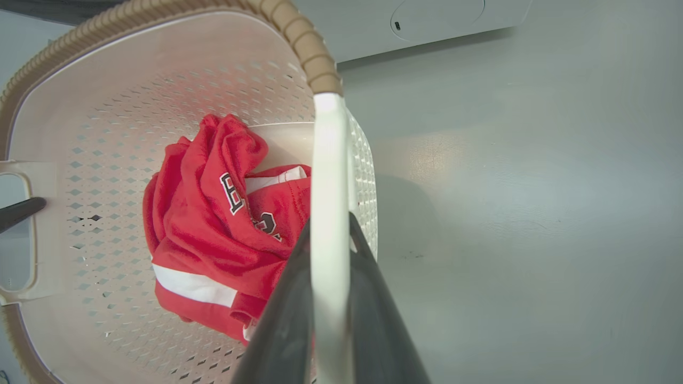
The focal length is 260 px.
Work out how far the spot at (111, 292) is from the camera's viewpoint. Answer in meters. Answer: 0.258 meters
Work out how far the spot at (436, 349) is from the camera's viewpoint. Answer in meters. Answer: 0.384 meters
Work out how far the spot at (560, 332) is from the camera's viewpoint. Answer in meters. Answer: 0.337 meters
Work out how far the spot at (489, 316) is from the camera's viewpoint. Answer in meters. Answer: 0.366 meters
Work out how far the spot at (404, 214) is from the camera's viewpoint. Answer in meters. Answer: 0.416 meters
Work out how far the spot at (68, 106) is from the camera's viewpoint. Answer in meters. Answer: 0.196 meters
